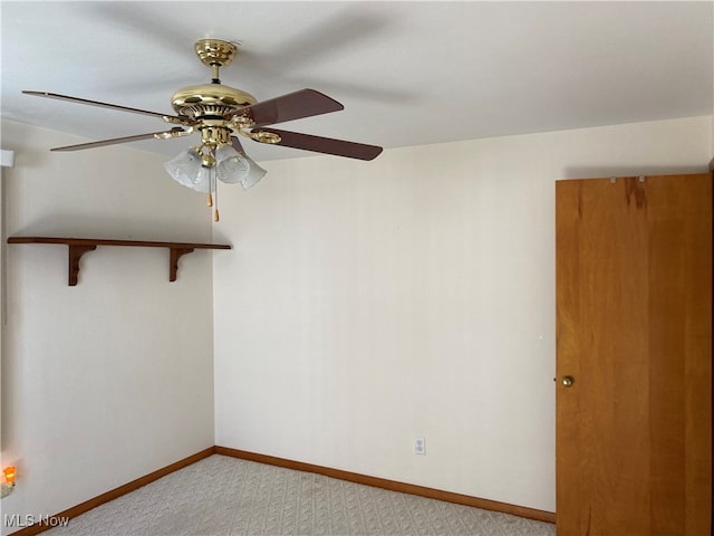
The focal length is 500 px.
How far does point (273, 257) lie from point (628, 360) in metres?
2.39

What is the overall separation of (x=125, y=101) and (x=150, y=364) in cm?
185

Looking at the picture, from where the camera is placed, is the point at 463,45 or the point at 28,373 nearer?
the point at 463,45

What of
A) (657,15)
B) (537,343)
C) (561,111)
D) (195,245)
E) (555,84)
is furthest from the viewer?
(195,245)

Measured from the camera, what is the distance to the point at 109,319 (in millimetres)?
3172

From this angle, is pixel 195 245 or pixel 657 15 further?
pixel 195 245

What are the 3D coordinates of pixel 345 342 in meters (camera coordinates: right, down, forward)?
(-0.08, 0.51, 3.46)

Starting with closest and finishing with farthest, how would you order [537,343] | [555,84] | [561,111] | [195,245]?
1. [555,84]
2. [561,111]
3. [537,343]
4. [195,245]

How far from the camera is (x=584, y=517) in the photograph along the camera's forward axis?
2.65 m

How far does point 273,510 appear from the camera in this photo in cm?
304

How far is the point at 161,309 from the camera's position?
139 inches

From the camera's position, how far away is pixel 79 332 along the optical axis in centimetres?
299

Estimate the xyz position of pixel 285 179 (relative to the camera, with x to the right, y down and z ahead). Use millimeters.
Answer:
(-531, -654, 3680)

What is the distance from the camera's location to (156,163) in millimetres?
3488

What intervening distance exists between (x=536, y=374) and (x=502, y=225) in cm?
91

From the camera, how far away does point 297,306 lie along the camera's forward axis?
143 inches

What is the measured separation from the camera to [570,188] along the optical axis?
266 centimetres

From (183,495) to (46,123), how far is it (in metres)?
2.38

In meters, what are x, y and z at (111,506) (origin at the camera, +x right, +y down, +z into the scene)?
(-1.52, 1.47, 3.08)

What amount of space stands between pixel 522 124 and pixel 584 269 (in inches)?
33.6

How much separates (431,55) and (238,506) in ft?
9.09

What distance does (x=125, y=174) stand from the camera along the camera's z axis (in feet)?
10.7
